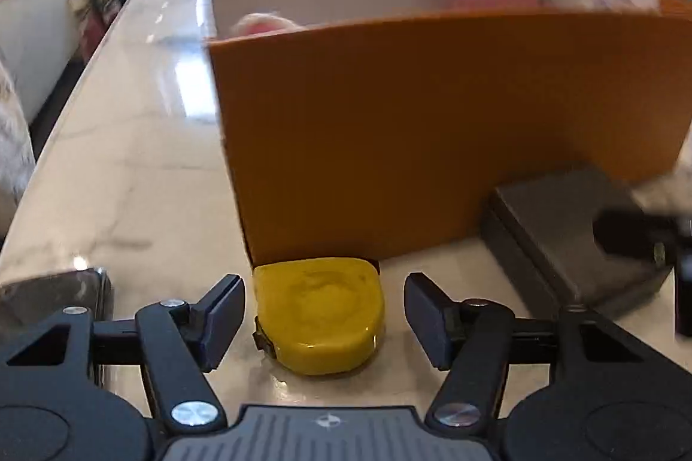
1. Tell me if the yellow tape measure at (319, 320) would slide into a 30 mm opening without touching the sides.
No.
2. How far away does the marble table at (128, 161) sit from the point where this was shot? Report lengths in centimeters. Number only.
29.7
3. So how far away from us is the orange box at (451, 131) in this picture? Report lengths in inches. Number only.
7.0
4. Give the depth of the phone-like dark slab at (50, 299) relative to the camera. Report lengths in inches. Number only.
7.4
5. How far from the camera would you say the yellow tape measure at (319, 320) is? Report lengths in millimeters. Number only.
168
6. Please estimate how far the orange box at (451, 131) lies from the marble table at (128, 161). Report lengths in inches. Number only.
9.0
